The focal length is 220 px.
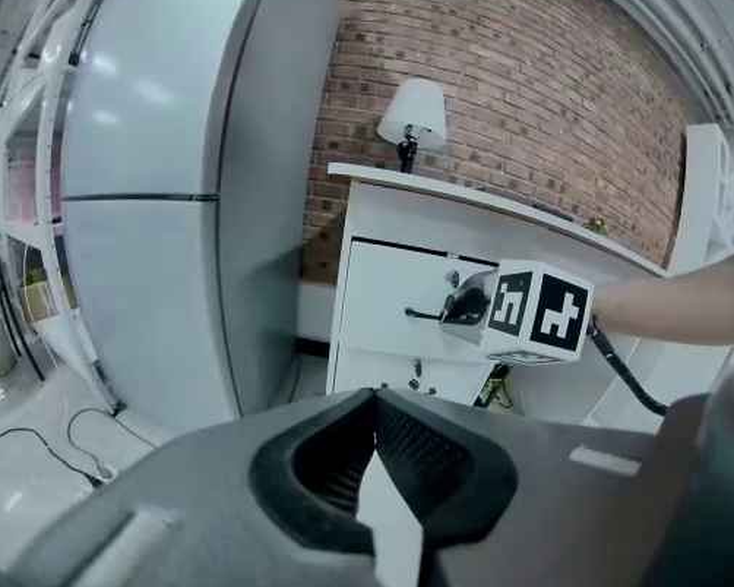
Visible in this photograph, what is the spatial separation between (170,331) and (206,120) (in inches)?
14.06

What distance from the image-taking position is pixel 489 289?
0.667 feet

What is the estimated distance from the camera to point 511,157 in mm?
696

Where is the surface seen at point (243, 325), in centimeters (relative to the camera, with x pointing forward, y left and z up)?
(45.9, 27.6, -7.4)

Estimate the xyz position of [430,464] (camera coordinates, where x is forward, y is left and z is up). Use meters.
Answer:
(0.070, -0.023, -0.064)

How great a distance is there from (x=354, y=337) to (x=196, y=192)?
0.326 metres

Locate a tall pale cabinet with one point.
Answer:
[152,131]

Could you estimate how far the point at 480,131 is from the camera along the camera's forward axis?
0.669 metres

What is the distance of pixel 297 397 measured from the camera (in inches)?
31.72

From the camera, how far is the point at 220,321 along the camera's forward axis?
0.348 metres

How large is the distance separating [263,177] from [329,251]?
0.456 metres

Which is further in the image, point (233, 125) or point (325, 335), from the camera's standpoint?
point (325, 335)

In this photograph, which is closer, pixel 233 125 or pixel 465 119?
pixel 233 125

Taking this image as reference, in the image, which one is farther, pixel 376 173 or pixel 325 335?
pixel 325 335

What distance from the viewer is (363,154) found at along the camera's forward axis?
729 millimetres

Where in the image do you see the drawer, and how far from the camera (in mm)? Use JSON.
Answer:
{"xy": [395, 283], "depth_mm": 337}

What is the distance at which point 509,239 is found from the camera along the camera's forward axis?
305 mm

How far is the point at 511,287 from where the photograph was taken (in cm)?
16.4

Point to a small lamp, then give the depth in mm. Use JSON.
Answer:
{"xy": [411, 114], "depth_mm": 489}

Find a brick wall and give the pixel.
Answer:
(549, 87)

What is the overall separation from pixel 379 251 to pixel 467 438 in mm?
281
